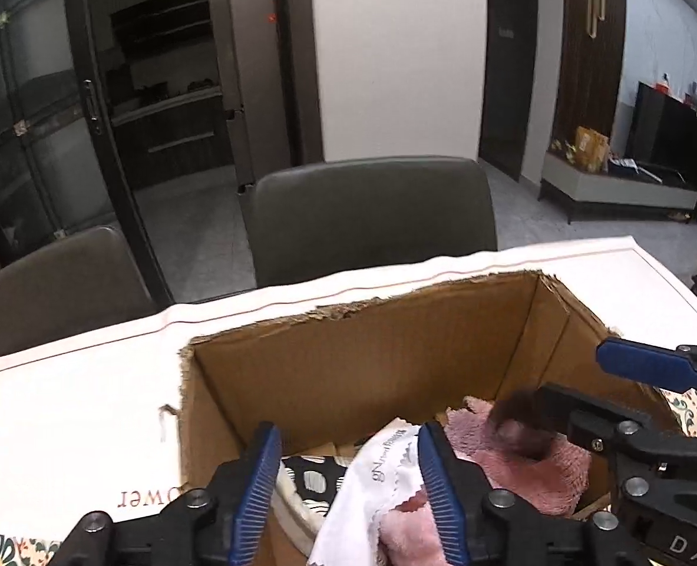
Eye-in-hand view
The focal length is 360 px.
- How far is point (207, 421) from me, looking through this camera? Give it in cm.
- roughly 17.1 cm
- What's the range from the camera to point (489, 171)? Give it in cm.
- roughly 285.7 cm
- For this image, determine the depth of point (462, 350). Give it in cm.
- roughly 24.5 cm
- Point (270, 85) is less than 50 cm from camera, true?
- no
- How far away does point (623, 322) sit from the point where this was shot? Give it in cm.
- roughly 38.4 cm
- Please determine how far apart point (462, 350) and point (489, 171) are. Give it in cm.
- roughly 302.6 cm
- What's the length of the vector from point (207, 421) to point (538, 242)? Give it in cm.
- roughly 214.1 cm
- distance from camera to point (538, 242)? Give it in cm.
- roughly 192.3 cm
